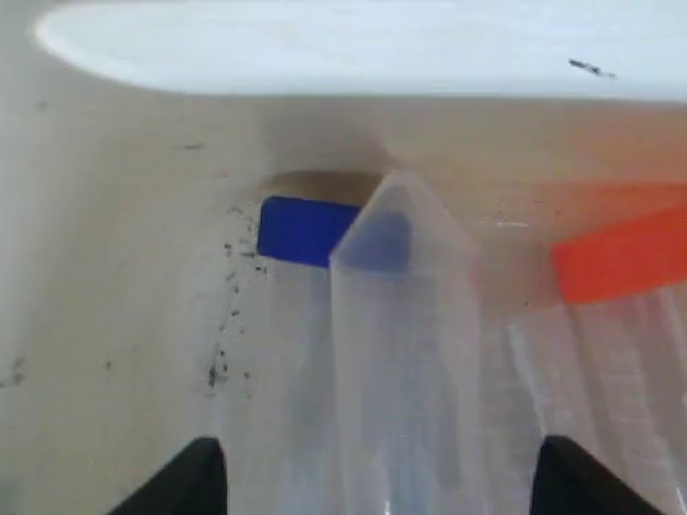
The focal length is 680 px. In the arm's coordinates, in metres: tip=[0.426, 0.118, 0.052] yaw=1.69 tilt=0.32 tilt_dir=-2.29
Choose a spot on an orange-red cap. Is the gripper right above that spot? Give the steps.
Orange-red cap: at (629, 265)
Going straight down, the gripper lands at: (420, 413)
Gap right in the picture ≈ 0.045 m
Gap up in the picture ≈ 0.037 m
Picture right, in the arm's axes = (cos(yaw), sin(yaw)) = (cos(1.69), sin(1.69)) = (-0.119, 0.993)
Picture up, in the arm's axes = (-sin(yaw), cos(yaw)) = (-0.993, -0.119)
Move = gap right · picture right + gap up · picture up = 0.045 · (-0.119, 0.993) + 0.037 · (-0.993, -0.119) = (-0.042, 0.040) m
Goal = tip + move = (0.426, 0.118) + (-0.042, 0.040) = (0.384, 0.158) m
Distance to move = √((-0.042)² + 0.040²) = 0.058 m
Lined up (within 0.02 m)? 0.058 ≥ 0.02, so no
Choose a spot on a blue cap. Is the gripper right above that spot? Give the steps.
Blue cap: at (300, 230)
Going straight down, the gripper lands at: (420, 413)
Gap right in the picture ≈ -0.027 m
Gap up in the picture ≈ 0.044 m
Picture right, in the arm's axes = (cos(yaw), sin(yaw)) = (cos(1.69), sin(1.69)) = (-0.119, 0.993)
Picture up, in the arm's axes = (-sin(yaw), cos(yaw)) = (-0.993, -0.119)
Move = gap right · picture right + gap up · picture up = -0.027 · (-0.119, 0.993) + 0.044 · (-0.993, -0.119) = (-0.040, -0.032) m
Goal = tip + move = (0.426, 0.118) + (-0.040, -0.032) = (0.386, 0.086) m
Distance to move = √((-0.040)² + (-0.032)²) = 0.051 m
Lined up (within 0.02 m)? 0.051 ≥ 0.02, so no
